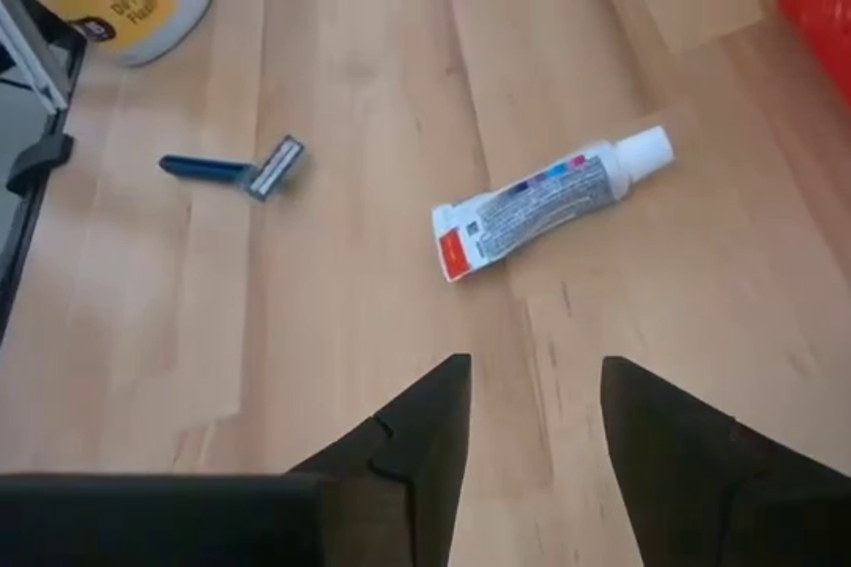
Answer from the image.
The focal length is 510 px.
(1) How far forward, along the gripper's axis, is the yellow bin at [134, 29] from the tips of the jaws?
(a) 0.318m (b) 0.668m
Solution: (a) 0.318m
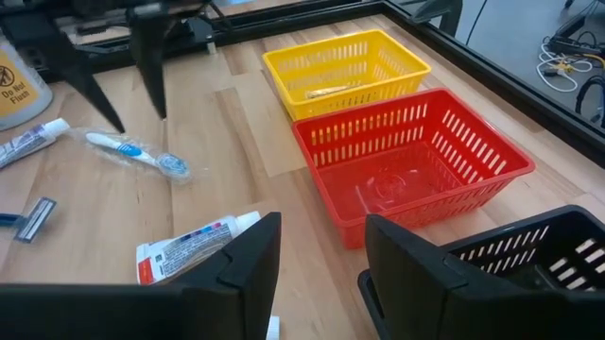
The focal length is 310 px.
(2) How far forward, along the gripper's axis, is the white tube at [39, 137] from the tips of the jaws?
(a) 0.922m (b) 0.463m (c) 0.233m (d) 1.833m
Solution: (c) 0.233m
